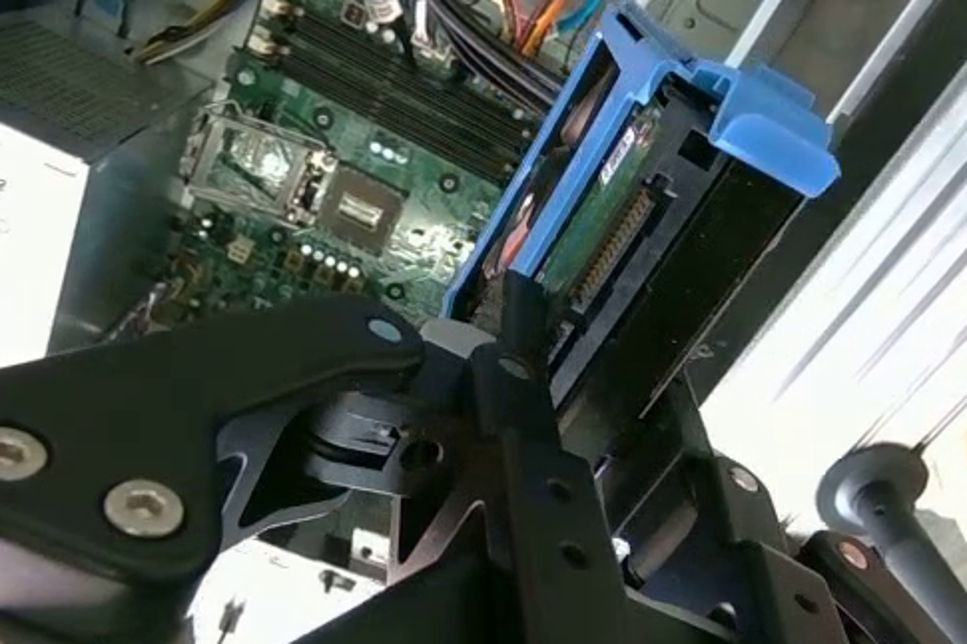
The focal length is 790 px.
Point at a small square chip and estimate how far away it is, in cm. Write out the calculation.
Location: (359, 210)
Edges: (325, 192), (393, 226)
Apparent size = √((393 − 325)² + (226 − 192)²) = 76 px
True size ≈ 4.2 cm
Depth = focal length × true size ÷ apparent size = 790 × 4.2 ÷ 76 = 43.7 cm
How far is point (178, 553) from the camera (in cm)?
6.7
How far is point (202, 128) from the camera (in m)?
0.398
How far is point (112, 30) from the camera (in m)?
0.406
